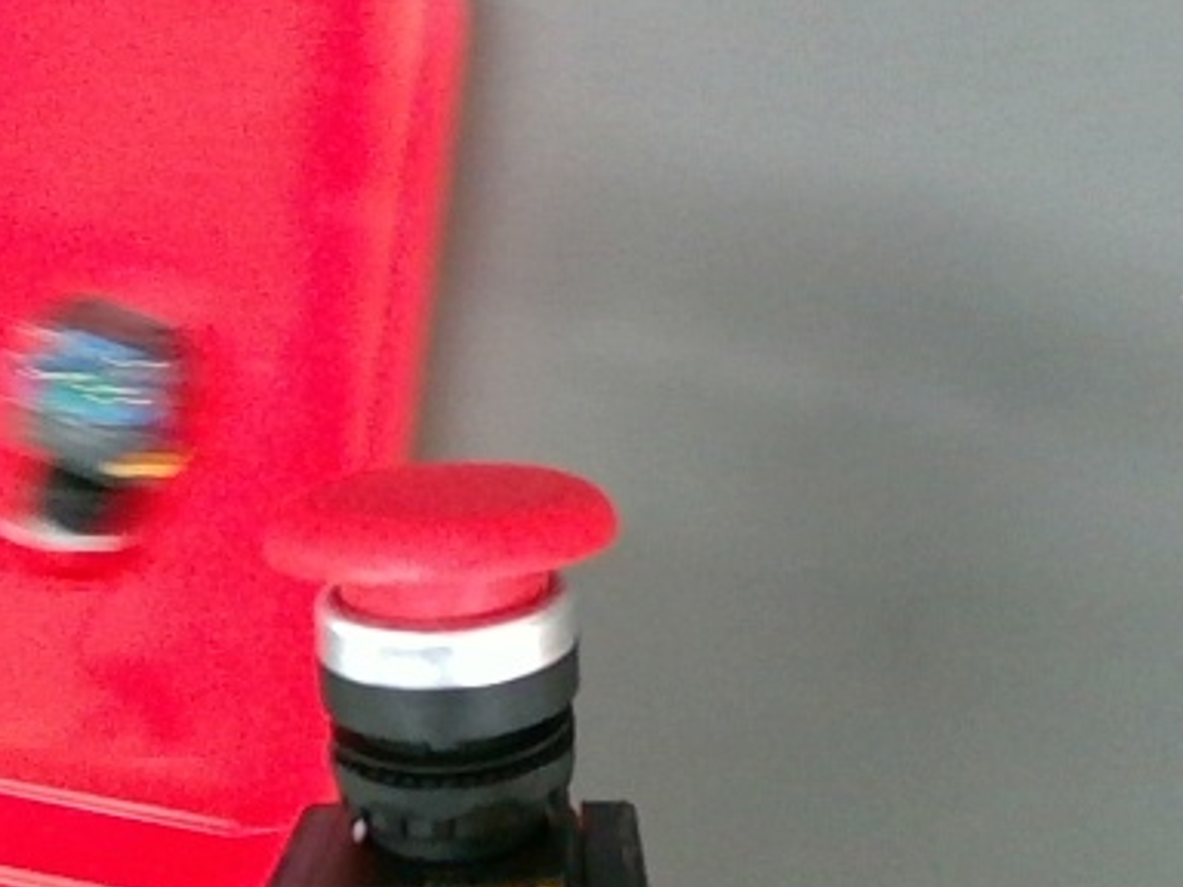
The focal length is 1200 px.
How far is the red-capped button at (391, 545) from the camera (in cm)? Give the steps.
Actual span ≈ 3.8 cm
Opposite edges: (266, 545), (605, 545)
Span in the image = 605 − 266 = 339 px
Distance = focal length × actual span / span in the image = 1200 × 3.8 / 339 = 13.5 cm
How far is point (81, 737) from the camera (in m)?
0.398
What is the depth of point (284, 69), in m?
0.303
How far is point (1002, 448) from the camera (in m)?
0.334
